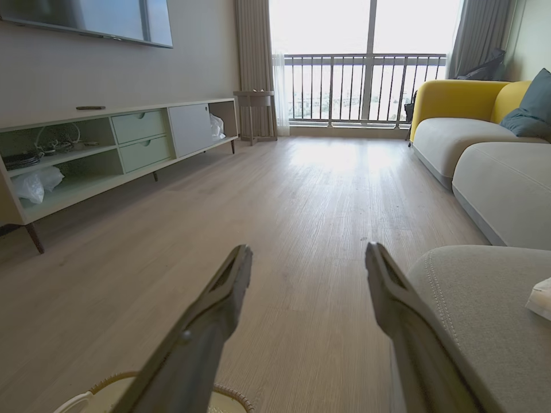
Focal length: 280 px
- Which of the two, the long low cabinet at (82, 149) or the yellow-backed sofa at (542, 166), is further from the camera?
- The long low cabinet.
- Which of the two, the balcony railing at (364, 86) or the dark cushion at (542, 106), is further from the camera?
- The balcony railing.
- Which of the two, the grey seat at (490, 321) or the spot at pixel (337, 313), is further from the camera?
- The spot at pixel (337, 313).
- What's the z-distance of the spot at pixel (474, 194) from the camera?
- 117.3 centimeters.
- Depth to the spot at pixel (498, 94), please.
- 205.6 centimeters.
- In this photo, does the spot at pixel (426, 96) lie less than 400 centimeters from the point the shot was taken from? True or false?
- True.
